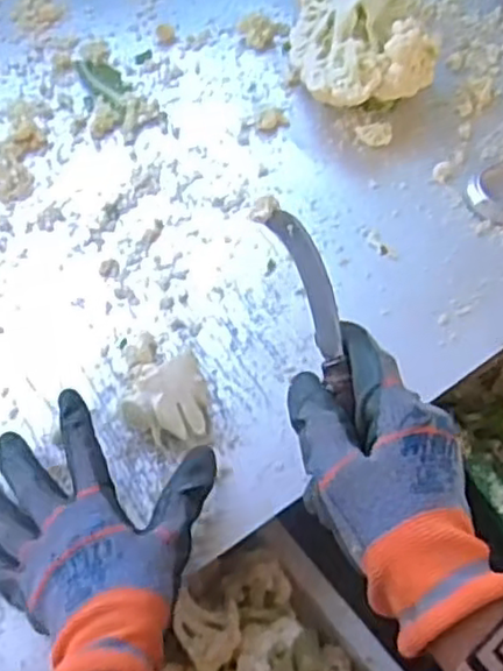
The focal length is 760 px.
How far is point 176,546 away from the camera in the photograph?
45.2 centimetres

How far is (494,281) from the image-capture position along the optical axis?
564 millimetres

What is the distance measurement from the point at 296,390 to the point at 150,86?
0.402 m

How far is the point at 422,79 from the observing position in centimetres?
60.7

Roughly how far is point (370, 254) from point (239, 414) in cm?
16.1

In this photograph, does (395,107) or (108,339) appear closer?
(108,339)

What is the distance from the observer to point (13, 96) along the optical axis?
0.686 meters

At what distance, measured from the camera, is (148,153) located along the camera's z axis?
2.135ft

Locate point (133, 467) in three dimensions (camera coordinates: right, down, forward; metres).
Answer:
(-0.078, 0.087, 0.524)

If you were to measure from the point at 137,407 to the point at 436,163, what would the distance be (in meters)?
0.312

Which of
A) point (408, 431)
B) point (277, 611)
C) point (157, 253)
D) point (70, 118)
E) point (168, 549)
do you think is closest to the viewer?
point (408, 431)

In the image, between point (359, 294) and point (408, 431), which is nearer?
point (408, 431)

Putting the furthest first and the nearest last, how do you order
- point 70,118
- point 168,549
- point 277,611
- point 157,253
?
1. point 70,118
2. point 157,253
3. point 277,611
4. point 168,549

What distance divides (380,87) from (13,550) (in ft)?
1.414

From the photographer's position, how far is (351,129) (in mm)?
640

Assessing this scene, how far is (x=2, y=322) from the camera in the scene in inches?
22.85

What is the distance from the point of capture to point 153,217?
620 mm

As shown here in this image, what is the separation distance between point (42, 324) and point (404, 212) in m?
0.293

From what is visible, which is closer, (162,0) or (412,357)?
(412,357)

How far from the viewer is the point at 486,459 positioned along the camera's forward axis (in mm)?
571

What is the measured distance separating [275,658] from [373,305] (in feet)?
0.806

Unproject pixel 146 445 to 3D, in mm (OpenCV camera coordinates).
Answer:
(-71, 73, 530)

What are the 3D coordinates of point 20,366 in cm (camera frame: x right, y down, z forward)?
(-16.7, 2.1, 56.4)
